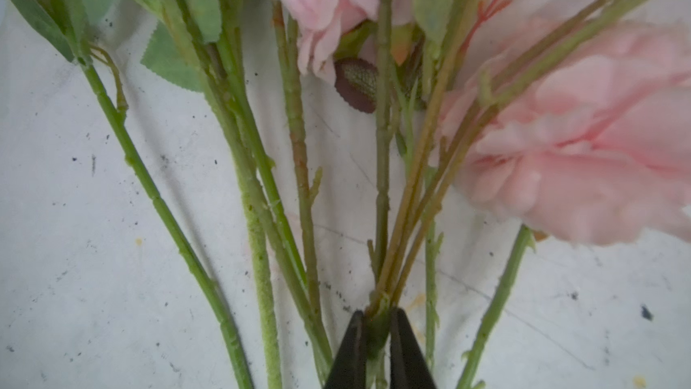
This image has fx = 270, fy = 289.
[request] Sharing only one half of the picture, left or right, which half would mostly show the stem located at (522, 243)?
Options: right | left
[reply] right
[request] Would the stem located at (522, 243) survive a crop that discards the left half of the image?
Options: yes | no
[reply] yes
